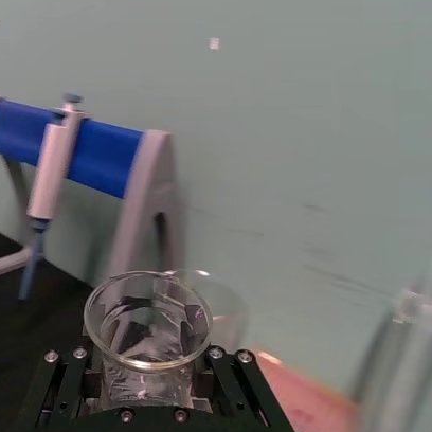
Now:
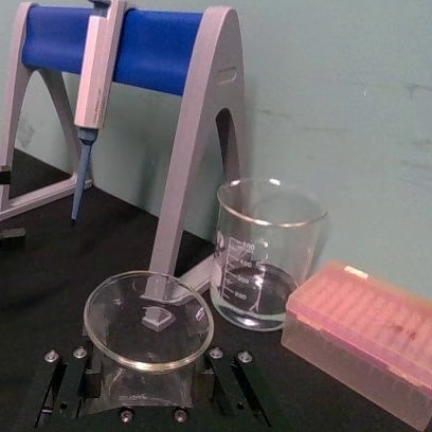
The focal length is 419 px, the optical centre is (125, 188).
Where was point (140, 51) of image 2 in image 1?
[91, 156]
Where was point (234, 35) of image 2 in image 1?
[169, 154]
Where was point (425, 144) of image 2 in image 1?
[319, 251]
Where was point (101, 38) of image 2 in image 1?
[57, 143]
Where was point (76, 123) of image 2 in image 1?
[30, 212]
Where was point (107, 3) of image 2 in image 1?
[64, 115]
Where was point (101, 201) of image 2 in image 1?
[51, 275]
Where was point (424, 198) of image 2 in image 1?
[321, 295]
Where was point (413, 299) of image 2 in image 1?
[314, 382]
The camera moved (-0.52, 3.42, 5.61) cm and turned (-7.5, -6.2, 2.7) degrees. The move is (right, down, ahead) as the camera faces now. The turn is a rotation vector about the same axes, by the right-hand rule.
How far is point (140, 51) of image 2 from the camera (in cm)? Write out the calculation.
Same point in image 1: (91, 156)
Lens distortion: small
With the camera's turn undone = (91, 156) rotated by (7.5, 6.2, -2.7) degrees = (133, 101)
Shift in y = 101 - 51 = 50 px
Pixels from centre = 101 - 188 = -87 px
Depth = (focal length × move down - pixels from centre × move ahead) / shift = (419 × 3.42 - (-87) × 5.61) / 50 = (1432.98 - (-488.07)) / 50 = 1921.05 / 50 = 38.4 cm
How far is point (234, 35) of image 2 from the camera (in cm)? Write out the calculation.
Same point in image 1: (169, 154)
Lens distortion: small
With the camera's turn undone = (169, 154) rotated by (7.5, 6.2, -2.7) degrees = (214, 94)
Shift in y = 94 - 35 = 59 px
Pixels from centre = 94 - 188 = -94 px
Depth = (focal length × move down - pixels from centre × move ahead) / shift = (419 × 3.42 - (-94) × 5.61) / 59 = (1432.98 - (-527.34)) / 59 = 1960.32 / 59 = 33.2 cm
